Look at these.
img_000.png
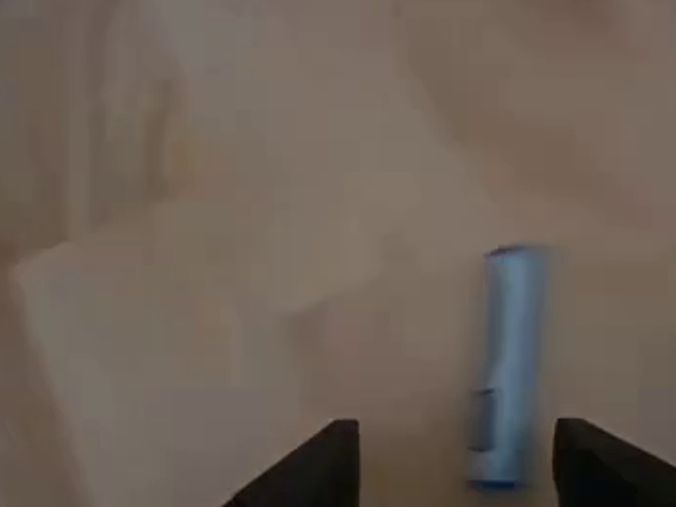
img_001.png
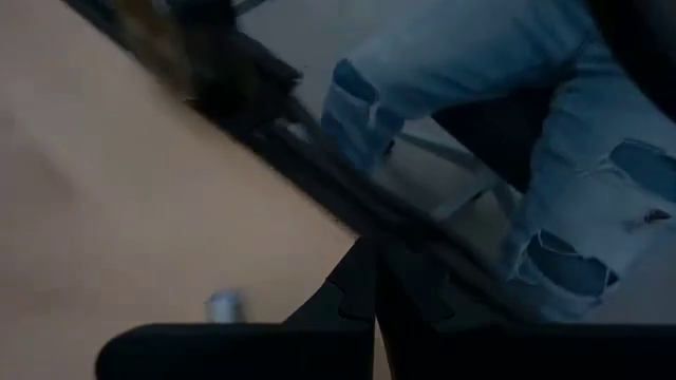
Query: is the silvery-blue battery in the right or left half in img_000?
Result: Right.
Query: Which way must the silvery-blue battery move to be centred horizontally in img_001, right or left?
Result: Right.
